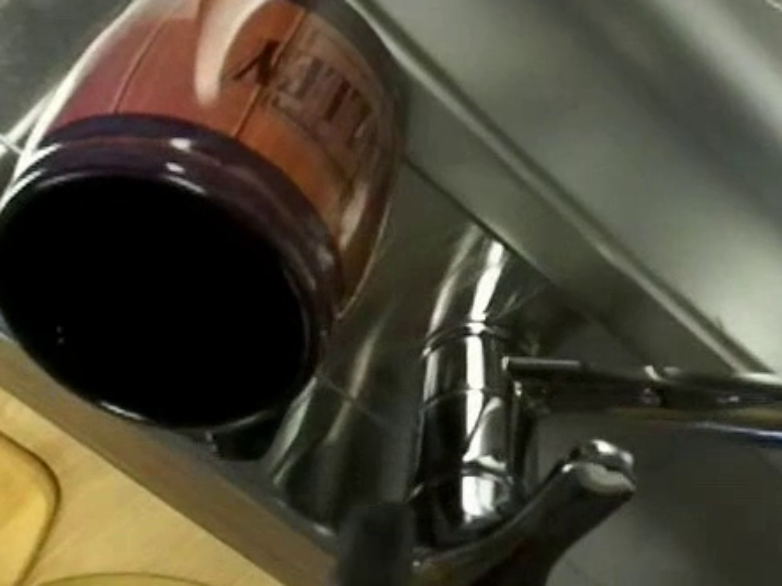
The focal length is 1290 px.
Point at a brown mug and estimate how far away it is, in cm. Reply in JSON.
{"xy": [193, 207], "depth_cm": 30.9}
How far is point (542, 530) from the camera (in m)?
0.35
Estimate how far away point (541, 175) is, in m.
0.42
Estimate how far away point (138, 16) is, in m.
0.36
